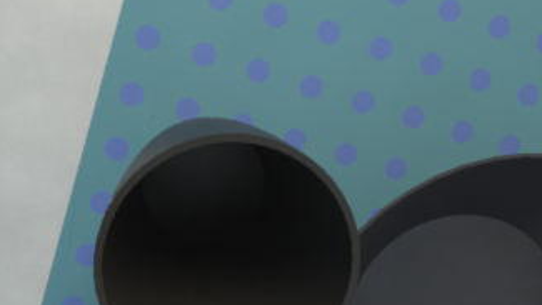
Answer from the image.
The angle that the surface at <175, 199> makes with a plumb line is 90 degrees.
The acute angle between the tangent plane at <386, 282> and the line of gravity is 90 degrees.
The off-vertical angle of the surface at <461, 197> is 43 degrees.
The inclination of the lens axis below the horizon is 75 degrees.
